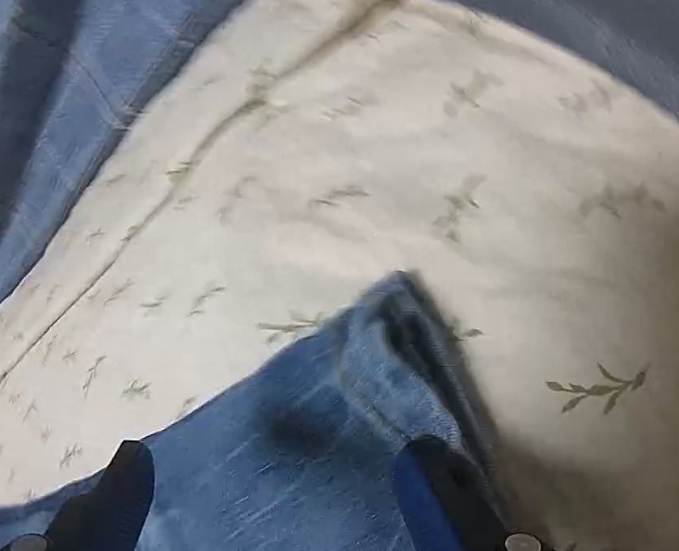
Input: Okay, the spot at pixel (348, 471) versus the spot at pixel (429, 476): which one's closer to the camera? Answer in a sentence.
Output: Checking the spot at pixel (348, 471) against the spot at pixel (429, 476), the one with less depth is the spot at pixel (429, 476).
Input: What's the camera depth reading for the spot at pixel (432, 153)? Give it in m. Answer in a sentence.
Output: From the viewpoint of this photo, the spot at pixel (432, 153) is 0.180 m away.
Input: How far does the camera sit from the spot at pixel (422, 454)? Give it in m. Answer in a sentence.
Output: Relative to the camera, the spot at pixel (422, 454) sits at a depth of 0.101 m.
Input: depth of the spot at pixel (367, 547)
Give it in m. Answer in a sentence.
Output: The spot at pixel (367, 547) is at a depth of 0.123 m.
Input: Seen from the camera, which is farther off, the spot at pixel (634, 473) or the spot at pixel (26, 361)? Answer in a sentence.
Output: Out of the spot at pixel (634, 473) and the spot at pixel (26, 361), the one further from the camera is the spot at pixel (26, 361).
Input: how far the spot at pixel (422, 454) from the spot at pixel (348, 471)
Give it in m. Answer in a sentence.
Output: From the spot at pixel (422, 454) to the spot at pixel (348, 471) it is 0.038 m.
